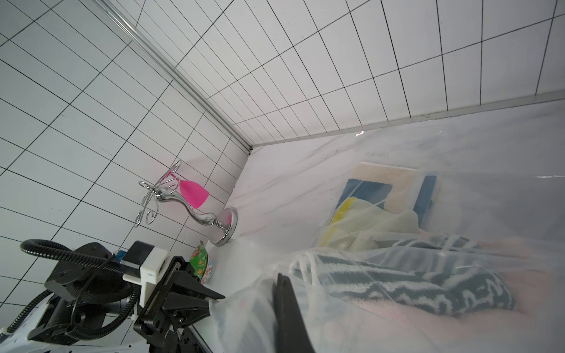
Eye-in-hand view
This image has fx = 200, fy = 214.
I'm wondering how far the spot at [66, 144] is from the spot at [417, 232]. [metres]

Approx. 0.963 meters

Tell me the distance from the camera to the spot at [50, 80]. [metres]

Approx. 0.573 meters

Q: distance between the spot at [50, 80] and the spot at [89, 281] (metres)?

Approx. 0.651 meters

